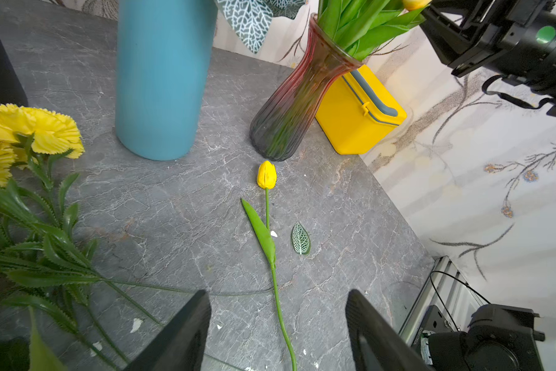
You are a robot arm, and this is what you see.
1. Left of the end effector or right of it, where's the yellow tulip @ (267, 173)?
Left, that's it.
2. Looking at the image, how far left or right of the fingertips is the vase @ (280, 125)?
Roughly 0.8 cm to the right.
3. How do I get my jaws over to the stem @ (280, 314)? Need all three directions.
Move the gripper 0.6 cm to the right, 16.7 cm down and 10.0 cm forward.
4. The vase @ (280, 125): still ahead of the fingertips after they advance 60 cm in the direction they face?
no
5. Depth of the yellow tulip @ (267, 173) from the viewer?
That's 34.7 cm.
